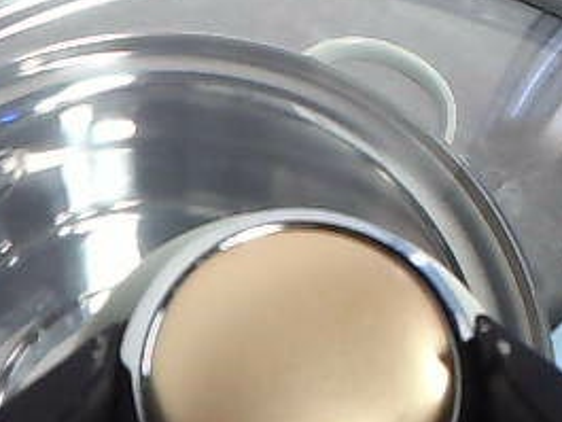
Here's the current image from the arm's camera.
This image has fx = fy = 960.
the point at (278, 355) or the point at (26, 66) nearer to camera the point at (278, 355)
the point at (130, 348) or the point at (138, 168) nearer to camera the point at (130, 348)
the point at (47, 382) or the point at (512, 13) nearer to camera the point at (47, 382)
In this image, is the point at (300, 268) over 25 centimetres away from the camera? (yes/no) no
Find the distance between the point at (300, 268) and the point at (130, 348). ~2.3 centimetres
